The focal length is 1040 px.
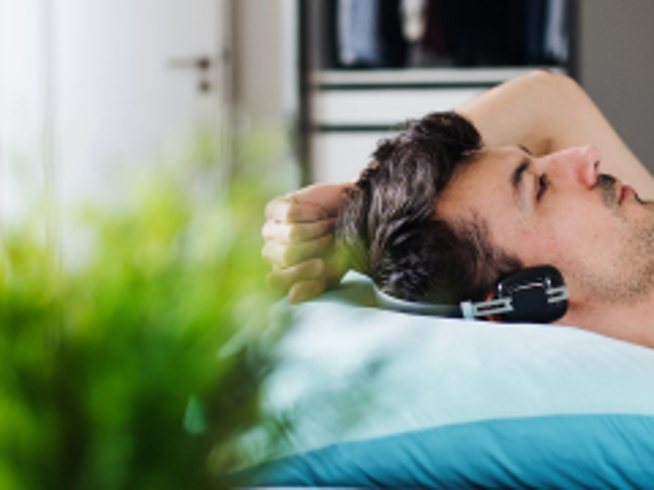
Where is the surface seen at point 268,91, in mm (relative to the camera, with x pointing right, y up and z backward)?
(-220, 596, -4047)

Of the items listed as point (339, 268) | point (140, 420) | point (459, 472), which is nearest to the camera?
point (140, 420)

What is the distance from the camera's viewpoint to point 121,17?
4.05 m

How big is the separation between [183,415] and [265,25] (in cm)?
377

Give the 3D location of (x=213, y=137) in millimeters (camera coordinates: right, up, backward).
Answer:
(-40, 39, -378)

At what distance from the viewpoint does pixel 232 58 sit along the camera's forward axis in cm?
405

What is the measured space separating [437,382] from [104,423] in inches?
25.8

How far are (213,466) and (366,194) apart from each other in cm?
101

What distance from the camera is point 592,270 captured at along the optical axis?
1.23 metres

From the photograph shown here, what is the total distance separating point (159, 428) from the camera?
356mm

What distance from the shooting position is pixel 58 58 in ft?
13.6

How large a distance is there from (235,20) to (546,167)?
2925 mm

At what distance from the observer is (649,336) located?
1181 millimetres

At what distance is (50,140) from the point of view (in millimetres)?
391

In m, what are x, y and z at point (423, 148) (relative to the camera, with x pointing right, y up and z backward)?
(0.13, 0.13, -1.36)

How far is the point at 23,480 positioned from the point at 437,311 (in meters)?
0.90

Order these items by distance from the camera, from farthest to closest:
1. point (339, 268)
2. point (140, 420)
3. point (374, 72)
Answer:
point (374, 72)
point (339, 268)
point (140, 420)

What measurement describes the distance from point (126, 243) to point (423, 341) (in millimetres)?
675

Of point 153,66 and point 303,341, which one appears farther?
point 153,66

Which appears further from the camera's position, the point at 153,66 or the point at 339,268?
the point at 153,66

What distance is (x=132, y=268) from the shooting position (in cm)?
37

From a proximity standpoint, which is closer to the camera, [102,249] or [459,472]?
[102,249]

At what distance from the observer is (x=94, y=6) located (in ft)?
13.4
